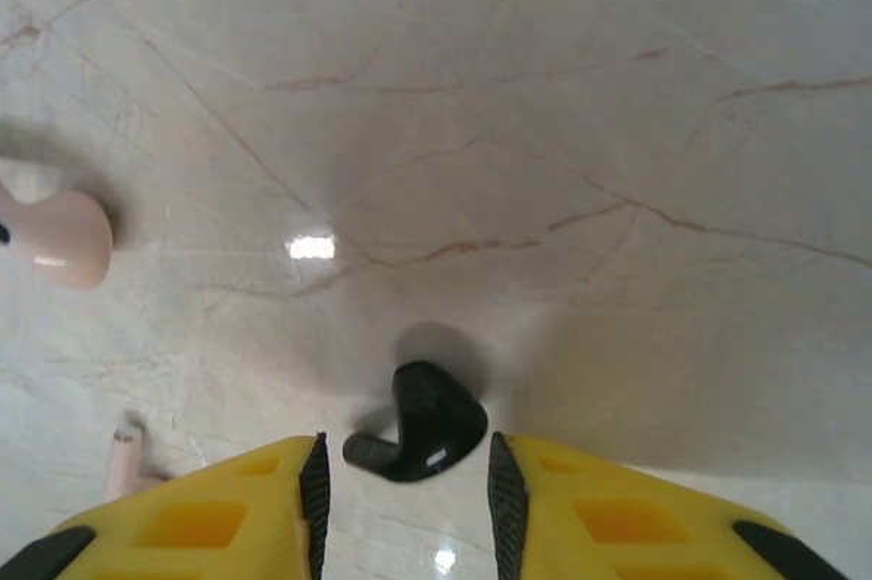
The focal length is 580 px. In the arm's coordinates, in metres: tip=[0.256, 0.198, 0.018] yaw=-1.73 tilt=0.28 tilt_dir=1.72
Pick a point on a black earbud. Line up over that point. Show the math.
Black earbud: pixel (419, 440)
Going straight down, the gripper lands at: (410, 456)
Error right in the image ≈ 0.001 m
Error up in the image ≈ 0.004 m
Image right, in the arm's axes = (cos(yaw), sin(yaw)) = (cos(-1.73), sin(-1.73)) = (-0.159, -0.987)
Image up, in the arm's axes = (-sin(yaw), cos(yaw)) = (0.987, -0.159)
Move = error right · image right + error up · image up = 0.001 · (-0.159, -0.987) + 0.004 · (0.987, -0.159) = (0.004, -0.002) m
Target = tip + move = (0.256, 0.198) + (0.004, -0.002) = (0.260, 0.196) m
Distance to move = √(0.004² + (-0.002)²) = 0.004 m
Lined up already (within 0.02 m)? 0.004 < 0.02, so yes
